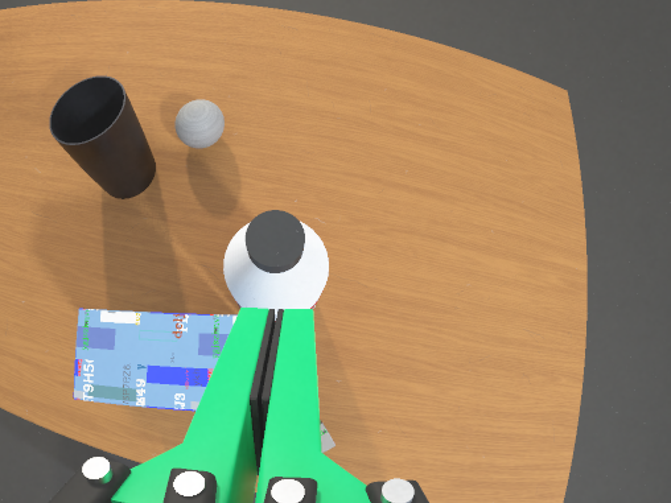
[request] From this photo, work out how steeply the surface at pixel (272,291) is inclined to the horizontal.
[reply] 59 degrees
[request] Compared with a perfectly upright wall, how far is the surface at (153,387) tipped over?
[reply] 90 degrees
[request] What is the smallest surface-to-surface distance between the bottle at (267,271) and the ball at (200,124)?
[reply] 5.1 inches
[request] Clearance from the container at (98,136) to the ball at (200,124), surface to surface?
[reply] 1.2 inches
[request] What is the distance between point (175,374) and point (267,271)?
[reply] 2.9 inches
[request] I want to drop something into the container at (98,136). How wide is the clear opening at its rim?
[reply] 2.6 inches
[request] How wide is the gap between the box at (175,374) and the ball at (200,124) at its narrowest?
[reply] 7.1 inches
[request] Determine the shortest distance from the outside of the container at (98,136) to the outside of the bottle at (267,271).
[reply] 5.4 inches
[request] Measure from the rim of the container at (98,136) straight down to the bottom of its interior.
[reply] 4.1 inches
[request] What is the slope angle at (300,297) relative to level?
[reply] 60 degrees
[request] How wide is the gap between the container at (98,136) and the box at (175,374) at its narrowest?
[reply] 5.3 inches
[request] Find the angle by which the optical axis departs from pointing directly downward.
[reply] 19 degrees
